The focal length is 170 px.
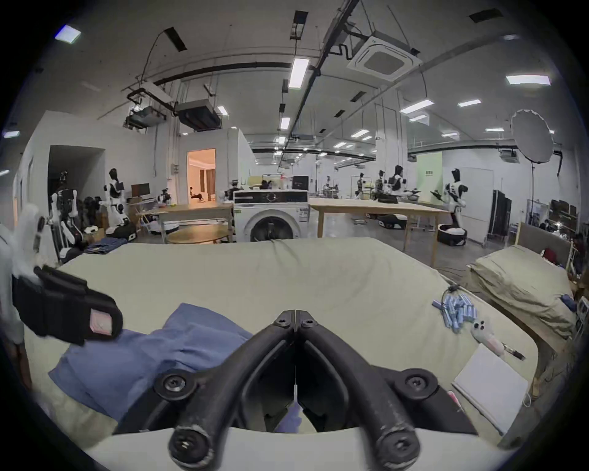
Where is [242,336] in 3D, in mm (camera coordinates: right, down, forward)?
(-98, 190, 284)

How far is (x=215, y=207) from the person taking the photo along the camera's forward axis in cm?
135.3

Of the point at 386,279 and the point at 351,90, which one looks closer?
the point at 386,279

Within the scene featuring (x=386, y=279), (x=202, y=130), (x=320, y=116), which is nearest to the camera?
(x=386, y=279)

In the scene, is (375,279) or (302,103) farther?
(302,103)

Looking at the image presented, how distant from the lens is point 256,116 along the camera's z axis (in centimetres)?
697.1

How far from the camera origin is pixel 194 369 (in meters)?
0.212

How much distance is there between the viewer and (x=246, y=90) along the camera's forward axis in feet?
17.713

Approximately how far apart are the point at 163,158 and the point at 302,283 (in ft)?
21.182

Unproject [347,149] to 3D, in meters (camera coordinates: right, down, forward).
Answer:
(2.616, -4.236, 7.702)

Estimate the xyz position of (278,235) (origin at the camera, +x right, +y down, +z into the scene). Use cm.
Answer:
(-13.1, -0.2, 142.1)

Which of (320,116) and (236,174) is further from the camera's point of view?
(320,116)

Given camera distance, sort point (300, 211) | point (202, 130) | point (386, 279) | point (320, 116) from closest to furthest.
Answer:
point (386, 279), point (300, 211), point (202, 130), point (320, 116)

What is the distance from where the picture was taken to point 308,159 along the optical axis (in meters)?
7.510

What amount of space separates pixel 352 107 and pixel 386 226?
22.918ft

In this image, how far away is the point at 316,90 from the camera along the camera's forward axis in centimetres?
566.4

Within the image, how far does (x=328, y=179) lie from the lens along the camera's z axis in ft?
24.671

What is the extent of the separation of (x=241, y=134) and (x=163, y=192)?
4172mm

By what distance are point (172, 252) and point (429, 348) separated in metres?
1.075

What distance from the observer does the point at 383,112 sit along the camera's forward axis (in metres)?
4.961

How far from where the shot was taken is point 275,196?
51.01 inches

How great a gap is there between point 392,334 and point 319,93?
853.9cm

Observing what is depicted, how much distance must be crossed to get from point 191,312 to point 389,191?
4.955 metres
